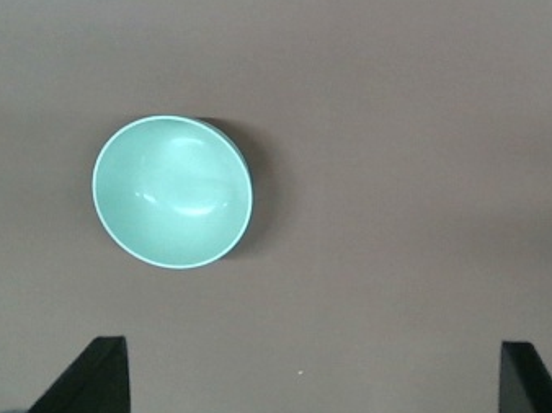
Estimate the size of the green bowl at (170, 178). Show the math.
True size: about 13.3 cm
Opposite edges: (93, 192), (252, 192)
Size in the image = 252 - 93 = 159 px
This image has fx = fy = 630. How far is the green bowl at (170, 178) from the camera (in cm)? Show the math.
Distance = focal length * true size / size in the image = 630 * 13.3 / 159 = 52.7 cm
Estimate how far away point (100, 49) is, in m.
0.553
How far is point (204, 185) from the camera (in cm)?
57.4
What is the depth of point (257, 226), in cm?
58.6
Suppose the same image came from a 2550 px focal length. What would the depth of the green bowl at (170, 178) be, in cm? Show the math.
Distance = focal length * true size / size in the image = 2550 * 13.3 / 159 = 213.3 cm
